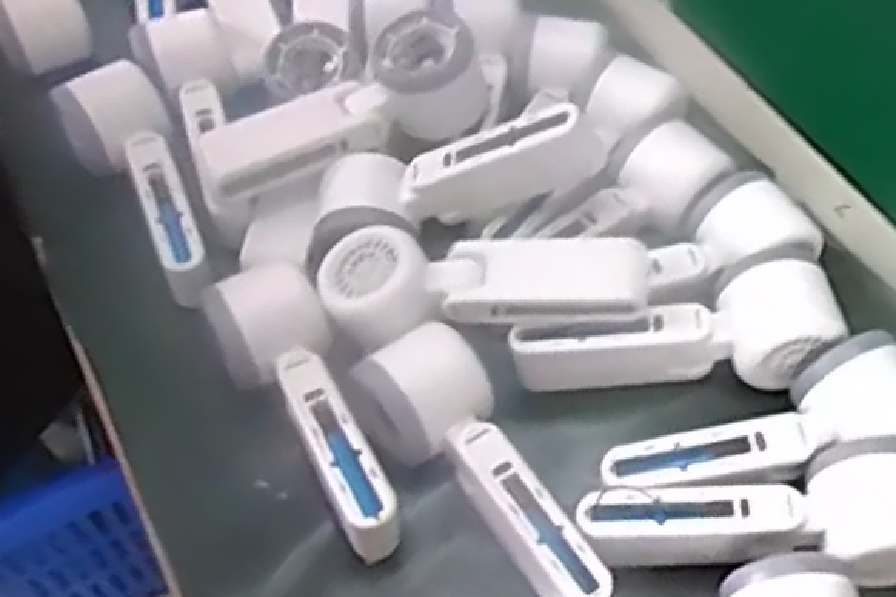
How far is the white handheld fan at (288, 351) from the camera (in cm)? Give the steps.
Edge pixels: (246, 269), (372, 564)
Real size ≈ 15.9 cm
Size in the image = √((372 − 246)² + (564 − 269)²) = 321 px
Focal length ≈ 1090 px
Distance = focal length × real size ÷ size in the image = 1090 × 15.9 ÷ 321 = 54.0 cm
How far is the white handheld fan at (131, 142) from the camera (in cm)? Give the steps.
Edge pixels: (82, 74), (198, 304)
Real size ≈ 14.6 cm
Size in the image = √((198 − 82)² + (304 − 74)²) = 258 px
Distance = focal length × real size ÷ size in the image = 1090 × 14.6 ÷ 258 = 61.7 cm
